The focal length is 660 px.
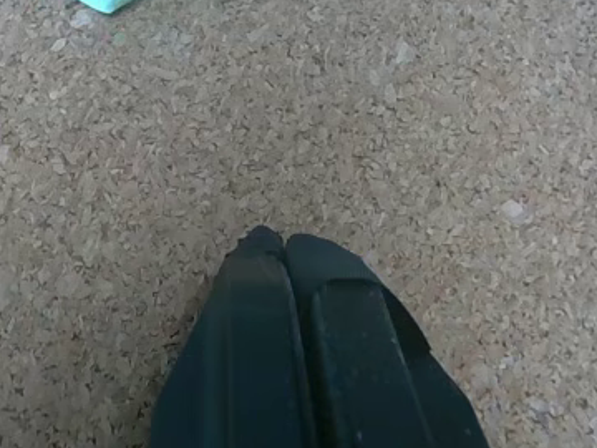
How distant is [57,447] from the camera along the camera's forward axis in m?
0.090

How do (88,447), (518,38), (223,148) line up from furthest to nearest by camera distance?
(518,38) > (223,148) > (88,447)

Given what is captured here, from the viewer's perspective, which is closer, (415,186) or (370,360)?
(370,360)

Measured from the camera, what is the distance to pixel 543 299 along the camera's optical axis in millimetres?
113

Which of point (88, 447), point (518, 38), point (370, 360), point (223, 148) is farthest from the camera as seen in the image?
point (518, 38)

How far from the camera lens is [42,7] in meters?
0.118

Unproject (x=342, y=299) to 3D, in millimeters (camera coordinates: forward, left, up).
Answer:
(77, -5, -9)

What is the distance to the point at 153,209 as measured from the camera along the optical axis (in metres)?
0.106

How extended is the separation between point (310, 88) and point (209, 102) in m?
0.019

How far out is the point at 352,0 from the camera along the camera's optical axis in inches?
5.15

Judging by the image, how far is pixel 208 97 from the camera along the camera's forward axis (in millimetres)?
116

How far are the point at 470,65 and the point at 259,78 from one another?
0.042m

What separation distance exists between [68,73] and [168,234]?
36mm

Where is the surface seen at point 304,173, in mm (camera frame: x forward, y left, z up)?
(114, -1, 9)

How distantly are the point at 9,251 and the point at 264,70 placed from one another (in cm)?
5.6

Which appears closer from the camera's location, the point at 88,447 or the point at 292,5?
the point at 88,447

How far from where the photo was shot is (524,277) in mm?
113

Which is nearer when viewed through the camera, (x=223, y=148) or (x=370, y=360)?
(x=370, y=360)

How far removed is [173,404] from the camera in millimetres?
66

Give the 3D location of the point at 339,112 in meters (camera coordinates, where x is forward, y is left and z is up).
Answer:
(0.120, -0.007, 0.020)

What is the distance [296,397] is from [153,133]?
0.064 m

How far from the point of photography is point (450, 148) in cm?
12.1
